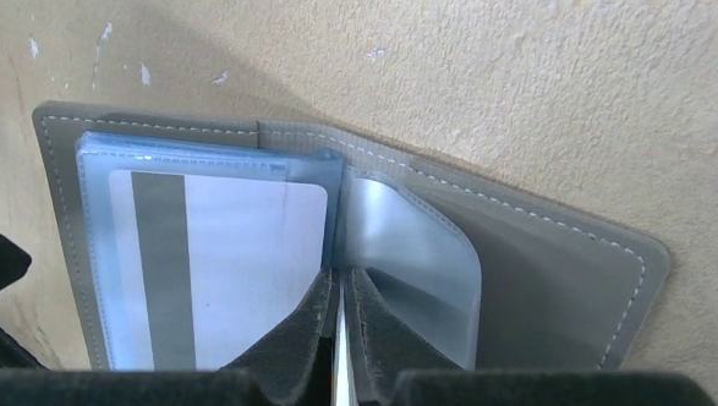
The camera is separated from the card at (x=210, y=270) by 14 centimetres.
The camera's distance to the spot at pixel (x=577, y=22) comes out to 10 centimetres.
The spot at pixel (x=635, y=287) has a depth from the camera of 11 centimetres.
